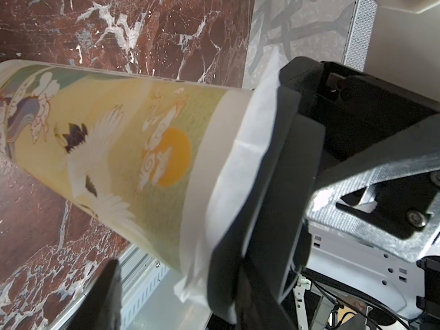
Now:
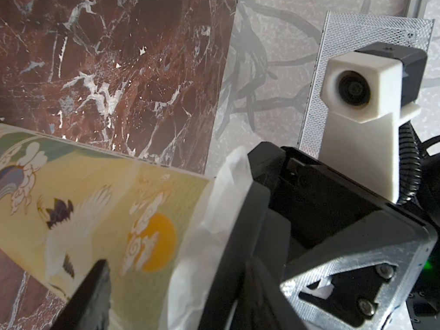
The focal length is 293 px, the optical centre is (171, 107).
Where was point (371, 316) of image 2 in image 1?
[421, 228]
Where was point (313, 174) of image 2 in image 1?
[357, 84]
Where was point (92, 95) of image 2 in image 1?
[110, 27]
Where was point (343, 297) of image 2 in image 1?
[388, 211]
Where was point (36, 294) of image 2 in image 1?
[80, 221]
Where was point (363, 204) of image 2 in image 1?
[417, 109]
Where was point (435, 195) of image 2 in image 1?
out of view
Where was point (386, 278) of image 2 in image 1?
out of view
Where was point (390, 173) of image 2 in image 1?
out of view
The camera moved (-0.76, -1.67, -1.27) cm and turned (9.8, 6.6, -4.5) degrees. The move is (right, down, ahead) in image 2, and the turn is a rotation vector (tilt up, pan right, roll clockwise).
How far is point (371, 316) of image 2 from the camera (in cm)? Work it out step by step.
Same point in image 1: (421, 228)
Lens distortion: small, but non-square pixels can throw off triangulation
Depth by eye ≈ 14.8 cm
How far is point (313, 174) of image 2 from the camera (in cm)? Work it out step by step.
Same point in image 1: (357, 84)
Lens distortion: small, but non-square pixels can throw off triangulation
Depth by eye ≈ 19.1 cm
